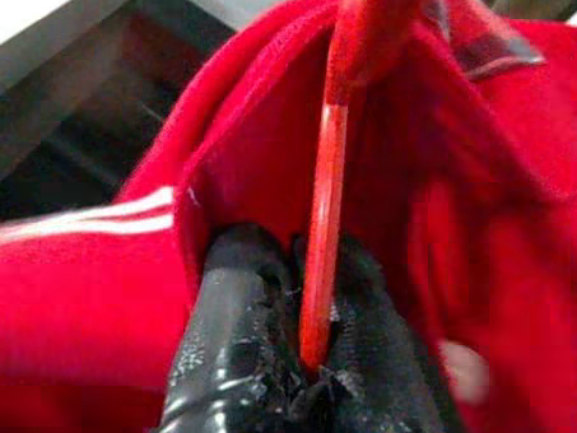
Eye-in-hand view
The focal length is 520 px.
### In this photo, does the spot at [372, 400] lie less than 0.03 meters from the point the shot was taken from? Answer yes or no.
no

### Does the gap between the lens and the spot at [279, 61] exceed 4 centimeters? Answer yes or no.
yes

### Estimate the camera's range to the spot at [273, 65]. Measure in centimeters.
around 8.8 centimeters

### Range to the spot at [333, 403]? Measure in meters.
around 0.060 meters

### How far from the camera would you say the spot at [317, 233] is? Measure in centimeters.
around 7.4 centimeters

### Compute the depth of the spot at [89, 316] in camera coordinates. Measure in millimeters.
around 89 millimeters

